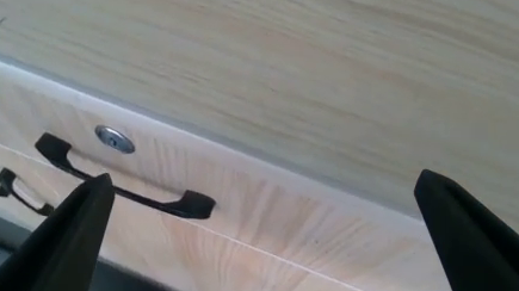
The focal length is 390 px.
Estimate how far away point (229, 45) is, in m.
0.21
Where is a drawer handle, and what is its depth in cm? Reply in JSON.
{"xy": [193, 205], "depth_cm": 24.6}
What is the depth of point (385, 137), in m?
0.20
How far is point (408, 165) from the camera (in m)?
0.19
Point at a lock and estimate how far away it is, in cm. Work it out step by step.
Pixel: (113, 138)
Edge pixels: (94, 129), (134, 149)
Size in pixels = √((134 - 94)² + (149 - 129)²) = 45 px
Real size ≈ 2.4 cm
Depth = focal length × real size / size in pixels = 390 × 2.4 / 45 = 20.8 cm
